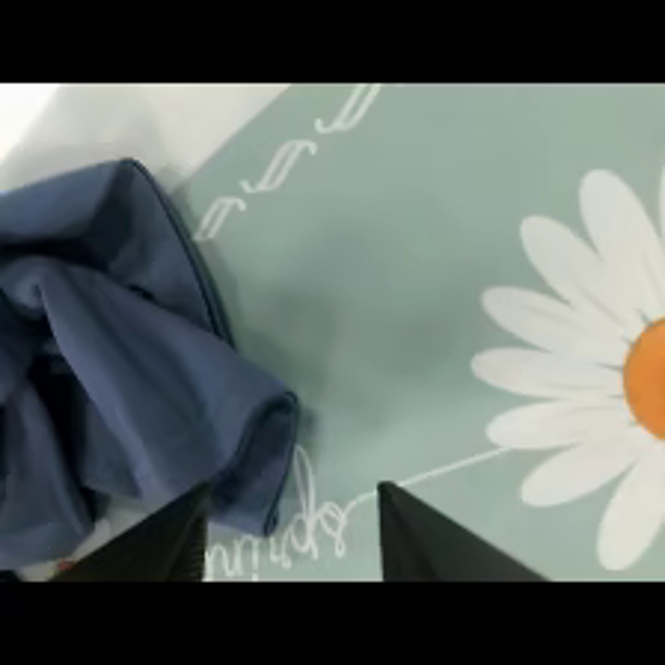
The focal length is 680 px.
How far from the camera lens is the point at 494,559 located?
14.1cm

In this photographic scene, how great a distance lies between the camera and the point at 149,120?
10.19 inches

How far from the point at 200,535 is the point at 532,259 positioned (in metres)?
0.121

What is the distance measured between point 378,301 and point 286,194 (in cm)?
4.9

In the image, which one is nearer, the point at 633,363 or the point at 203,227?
the point at 633,363

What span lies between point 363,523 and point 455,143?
0.137 meters

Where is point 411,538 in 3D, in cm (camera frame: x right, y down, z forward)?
(2.9, 4.0, 16.1)

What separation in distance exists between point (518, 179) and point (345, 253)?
0.059 meters

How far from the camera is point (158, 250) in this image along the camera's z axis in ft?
0.877

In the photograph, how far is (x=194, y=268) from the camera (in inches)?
10.26

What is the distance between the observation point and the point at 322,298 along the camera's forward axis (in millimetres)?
237

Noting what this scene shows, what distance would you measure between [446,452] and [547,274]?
0.220 ft

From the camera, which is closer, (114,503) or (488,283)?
(488,283)

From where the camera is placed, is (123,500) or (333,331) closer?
(333,331)

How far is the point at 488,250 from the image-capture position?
0.201 meters

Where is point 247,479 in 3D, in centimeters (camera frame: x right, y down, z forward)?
(-1.6, 4.2, 26.0)

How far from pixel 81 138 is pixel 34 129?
30 millimetres

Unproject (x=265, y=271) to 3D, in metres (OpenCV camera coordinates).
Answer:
(-0.008, -0.036, 0.247)

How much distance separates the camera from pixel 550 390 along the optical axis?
202 mm

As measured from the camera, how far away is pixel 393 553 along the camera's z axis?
7.00 inches

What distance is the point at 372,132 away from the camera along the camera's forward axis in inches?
8.35
